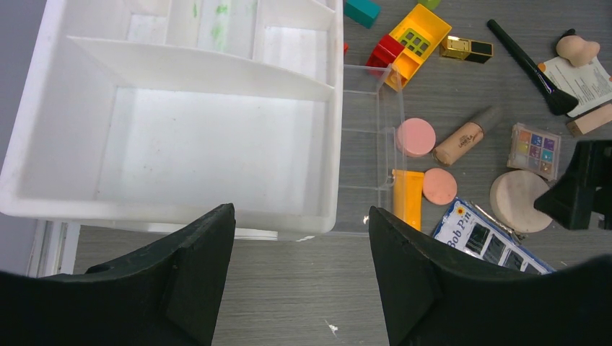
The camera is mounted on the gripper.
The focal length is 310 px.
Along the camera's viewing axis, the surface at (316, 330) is 39 centimetres out.
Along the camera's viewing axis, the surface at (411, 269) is 9 centimetres out.
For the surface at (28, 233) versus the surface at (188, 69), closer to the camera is the surface at (188, 69).
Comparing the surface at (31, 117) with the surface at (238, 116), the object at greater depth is the surface at (238, 116).
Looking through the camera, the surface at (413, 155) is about 44 centimetres away.
